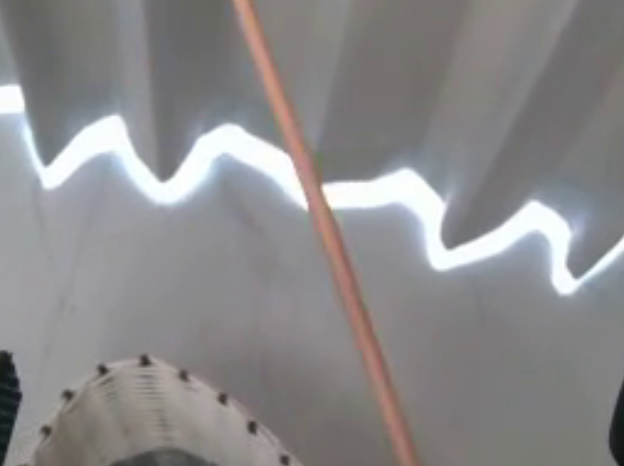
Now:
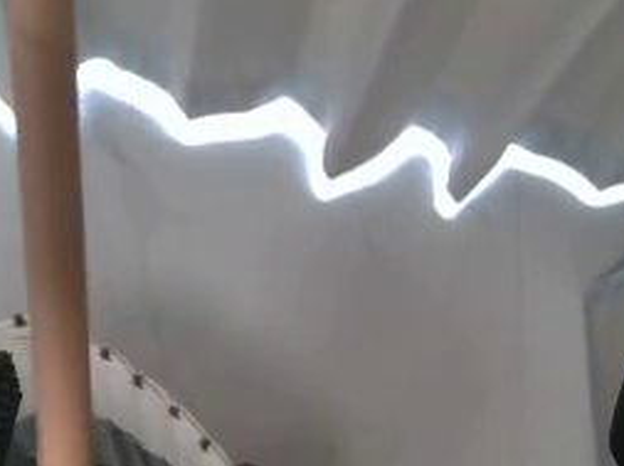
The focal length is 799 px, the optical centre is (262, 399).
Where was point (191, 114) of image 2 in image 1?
[315, 181]
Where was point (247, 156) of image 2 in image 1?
[366, 223]
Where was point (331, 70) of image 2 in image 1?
[456, 144]
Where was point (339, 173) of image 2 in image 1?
[456, 244]
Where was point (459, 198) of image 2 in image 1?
[578, 275]
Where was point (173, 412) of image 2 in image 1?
[284, 461]
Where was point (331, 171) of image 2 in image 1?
[449, 242]
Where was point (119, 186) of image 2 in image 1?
[241, 243]
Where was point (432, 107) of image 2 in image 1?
[556, 184]
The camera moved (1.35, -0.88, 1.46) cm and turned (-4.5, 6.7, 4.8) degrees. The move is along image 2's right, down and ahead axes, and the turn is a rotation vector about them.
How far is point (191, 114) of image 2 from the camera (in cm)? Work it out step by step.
Same point in image 1: (315, 181)
Lens distortion: small
Without the rotation = (315, 181) rotated by (4.5, -6.7, -4.8) degrees = (200, 112)
Shift in x = 200 − 191 = 9 px, too small to triangulate
Estimated depth ≈ 110.6 cm
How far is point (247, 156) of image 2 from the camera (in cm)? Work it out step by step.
Same point in image 1: (366, 223)
Lens distortion: small
Without the rotation = (366, 223) rotated by (4.5, -6.7, -4.8) degrees = (255, 153)
Shift in x = 255 − 247 = 8 px, too small to triangulate
Estimated depth ≈ 114.0 cm
